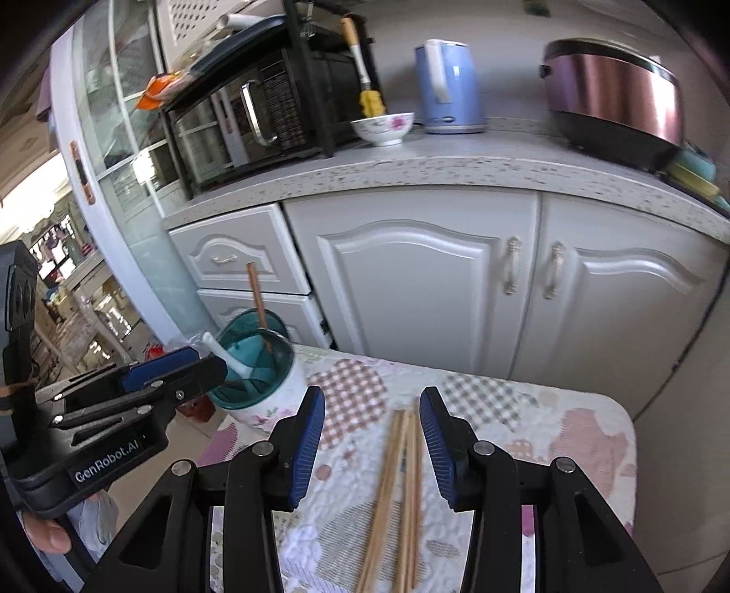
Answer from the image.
* **measured depth of the spot at [539, 455]:** 10.2 inches
* **range to the spot at [369, 148]:** 19.1 inches
* **viewer distance to the spot at [434, 96]:** 18.1 inches
* **depth of the spot at [205, 202]:** 20.5 inches
* **depth gap the spot at [270, 241] vs the spot at [189, 364]:** 15.6 inches
